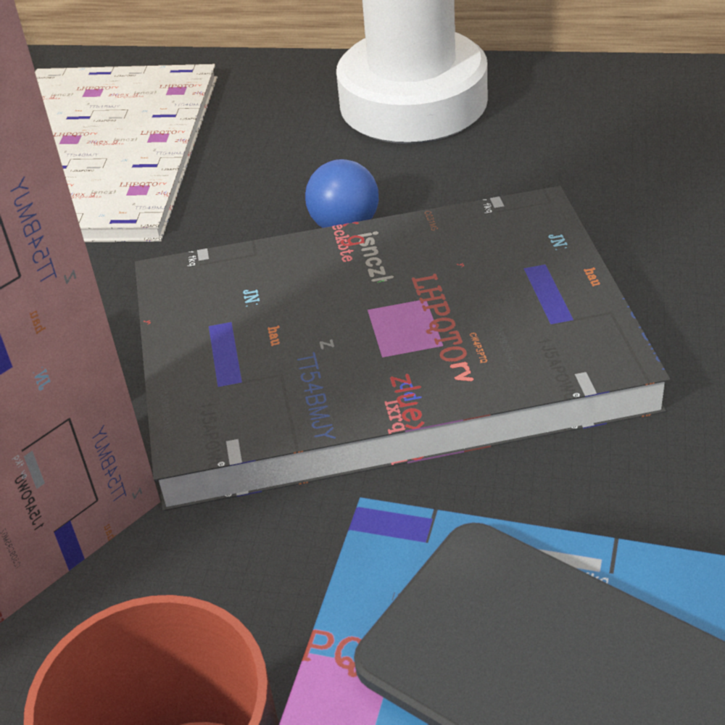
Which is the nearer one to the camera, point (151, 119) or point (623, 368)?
point (623, 368)

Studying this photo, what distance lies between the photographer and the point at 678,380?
1.962 feet

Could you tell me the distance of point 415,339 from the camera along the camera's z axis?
23.71 inches

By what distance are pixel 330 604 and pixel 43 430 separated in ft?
0.505

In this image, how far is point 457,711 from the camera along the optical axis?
0.365 metres

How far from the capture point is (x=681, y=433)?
1.877ft

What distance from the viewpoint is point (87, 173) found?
0.759 metres

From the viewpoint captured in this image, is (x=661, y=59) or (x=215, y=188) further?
(x=661, y=59)

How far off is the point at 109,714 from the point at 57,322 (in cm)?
15.1

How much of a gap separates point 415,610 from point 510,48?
55.9 cm

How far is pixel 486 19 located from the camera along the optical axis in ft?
2.760

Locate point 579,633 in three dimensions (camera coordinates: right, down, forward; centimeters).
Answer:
(6.9, 8.6, 38.2)

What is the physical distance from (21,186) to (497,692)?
9.43 inches

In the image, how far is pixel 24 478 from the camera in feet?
1.616

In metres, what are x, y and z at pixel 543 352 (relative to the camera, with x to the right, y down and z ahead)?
(0.089, -0.005, 0.588)

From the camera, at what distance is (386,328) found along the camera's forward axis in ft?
2.002

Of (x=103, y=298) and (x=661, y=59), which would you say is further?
(x=661, y=59)
